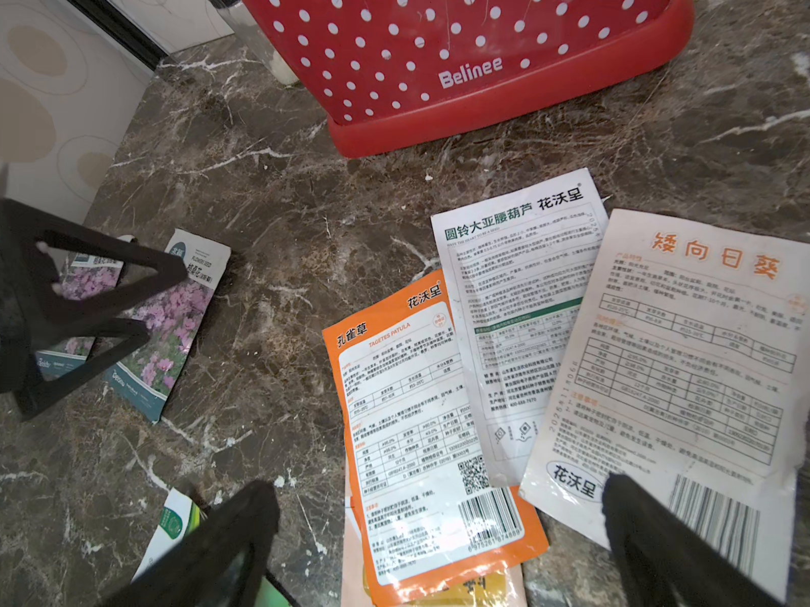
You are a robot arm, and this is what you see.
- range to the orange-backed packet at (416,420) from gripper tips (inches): 4.9
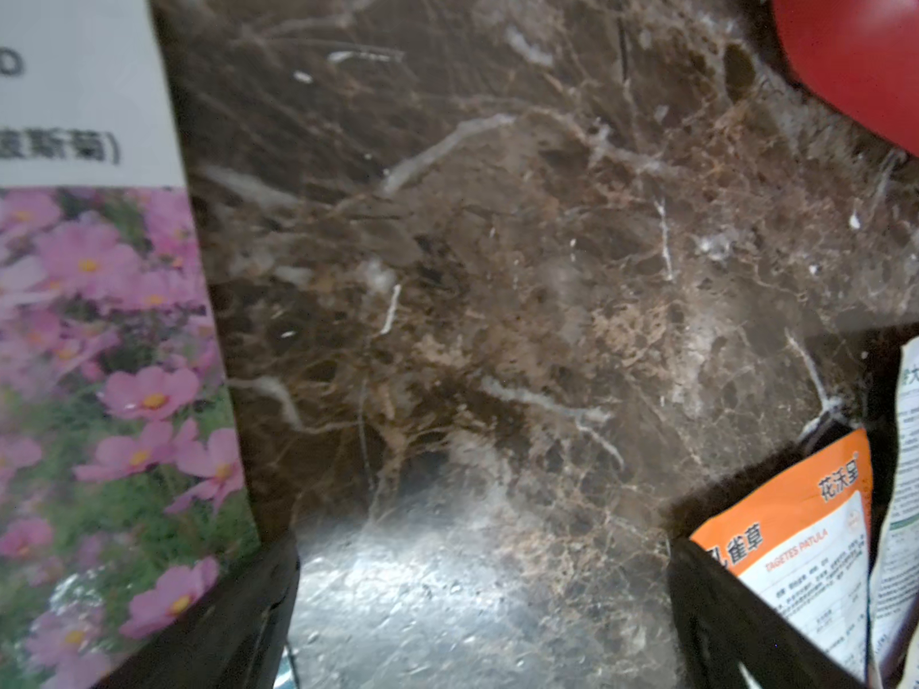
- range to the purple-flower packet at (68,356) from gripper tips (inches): 3.7
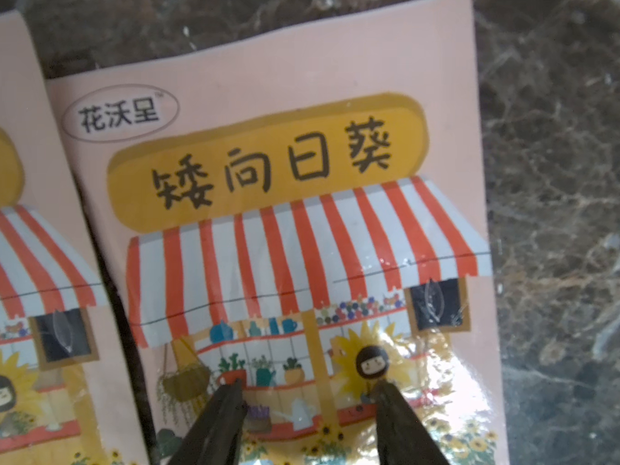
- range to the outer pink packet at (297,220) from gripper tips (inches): 2.1
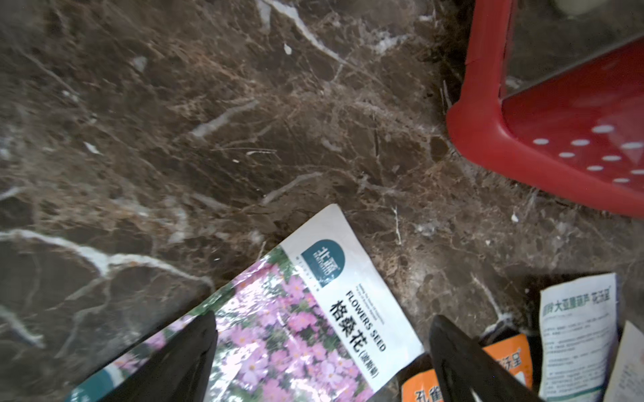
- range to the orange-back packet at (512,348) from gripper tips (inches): 6.8
